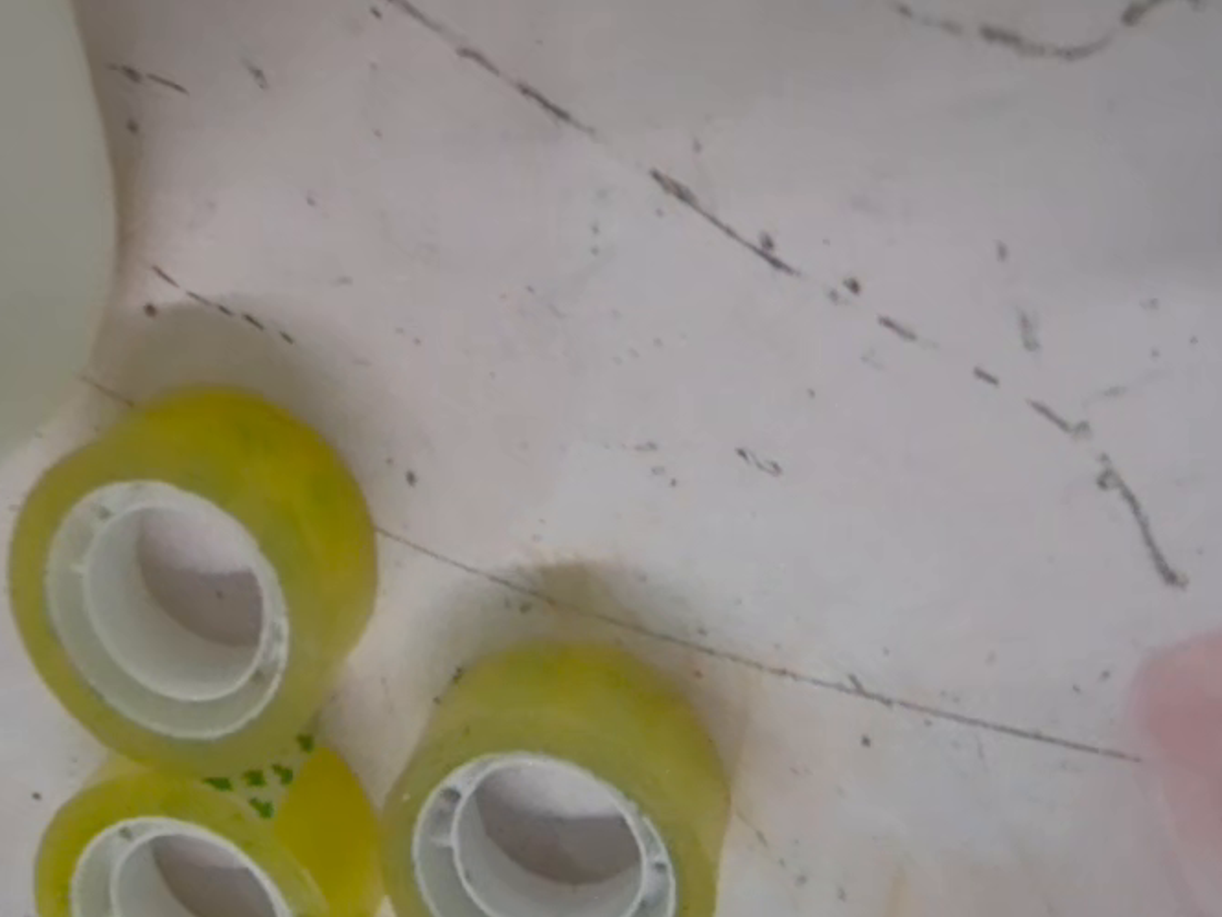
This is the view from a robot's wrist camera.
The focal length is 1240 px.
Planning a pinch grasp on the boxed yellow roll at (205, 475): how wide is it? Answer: 4.6 cm
